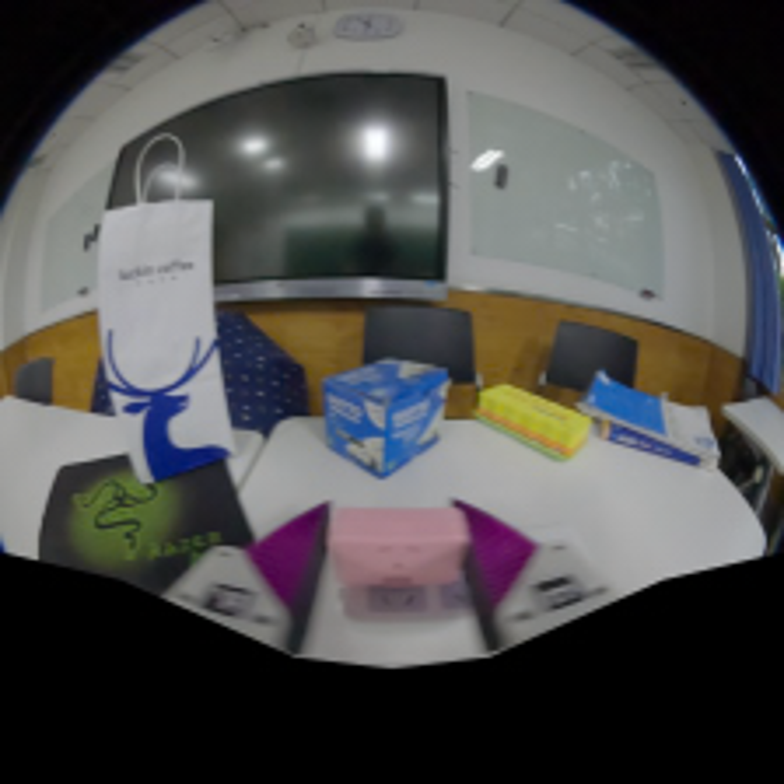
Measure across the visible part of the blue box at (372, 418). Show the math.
Real span ≈ 13.1 cm
Endpoints: (327, 418), (442, 418)
Span in the image = 442 − 327 = 115 px
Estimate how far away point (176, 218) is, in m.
0.20
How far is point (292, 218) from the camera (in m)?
1.05
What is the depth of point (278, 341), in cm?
134.2
